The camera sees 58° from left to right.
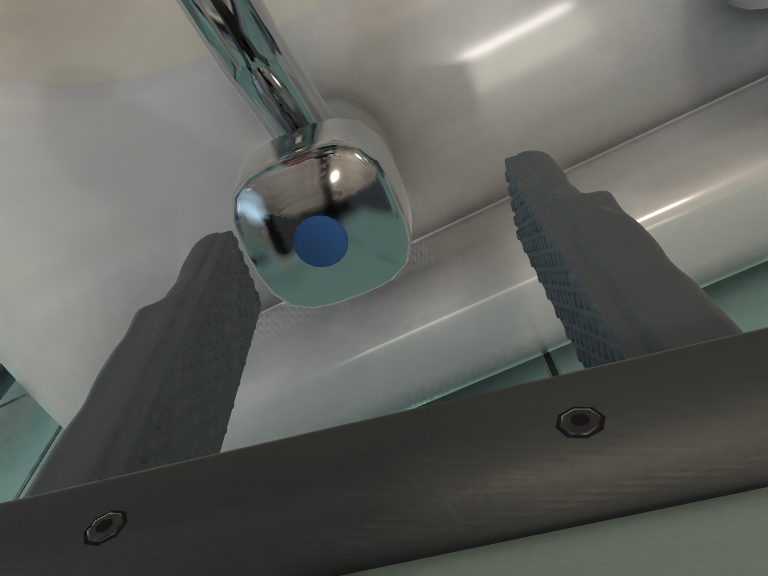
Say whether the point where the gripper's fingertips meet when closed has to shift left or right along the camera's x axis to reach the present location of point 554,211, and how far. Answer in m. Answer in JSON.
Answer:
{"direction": "right", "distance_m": 0.036}

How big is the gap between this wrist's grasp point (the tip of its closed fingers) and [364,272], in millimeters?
23

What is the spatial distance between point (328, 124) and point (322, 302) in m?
0.054

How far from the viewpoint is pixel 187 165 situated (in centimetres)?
27.6

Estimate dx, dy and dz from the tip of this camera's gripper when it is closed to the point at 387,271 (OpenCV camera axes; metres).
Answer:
(0.003, 0.009, 0.024)

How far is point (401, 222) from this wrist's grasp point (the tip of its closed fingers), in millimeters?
20

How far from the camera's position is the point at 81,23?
294 mm

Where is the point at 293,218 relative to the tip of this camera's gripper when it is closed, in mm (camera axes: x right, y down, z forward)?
(-24, -5, 10)

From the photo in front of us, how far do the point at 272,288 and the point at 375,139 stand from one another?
5.5cm

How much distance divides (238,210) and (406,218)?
0.049 meters

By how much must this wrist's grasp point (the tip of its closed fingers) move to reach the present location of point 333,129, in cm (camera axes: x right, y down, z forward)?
(-1.3, -3.3, 1.9)

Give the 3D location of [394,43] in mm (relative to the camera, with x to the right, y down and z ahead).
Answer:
(4, -91, 257)

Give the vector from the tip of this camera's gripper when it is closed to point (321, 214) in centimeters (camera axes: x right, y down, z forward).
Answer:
(-1.6, -0.6, 1.0)

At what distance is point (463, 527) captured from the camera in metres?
0.060

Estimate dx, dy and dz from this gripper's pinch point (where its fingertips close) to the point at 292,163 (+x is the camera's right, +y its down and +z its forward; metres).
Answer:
(-0.024, -0.021, 0.009)

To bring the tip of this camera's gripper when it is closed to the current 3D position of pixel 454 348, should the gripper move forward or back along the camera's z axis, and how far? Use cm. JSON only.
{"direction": "forward", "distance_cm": 7.1}

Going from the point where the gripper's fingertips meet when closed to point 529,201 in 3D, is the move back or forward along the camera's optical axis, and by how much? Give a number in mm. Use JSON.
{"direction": "back", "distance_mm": 36}

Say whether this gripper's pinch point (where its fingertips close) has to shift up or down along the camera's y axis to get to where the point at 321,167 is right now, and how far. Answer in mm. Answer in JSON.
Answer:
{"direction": "up", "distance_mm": 19}

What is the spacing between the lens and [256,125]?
0.883ft

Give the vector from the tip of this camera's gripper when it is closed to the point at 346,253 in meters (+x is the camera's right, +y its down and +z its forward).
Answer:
(-0.009, 0.004, 0.016)
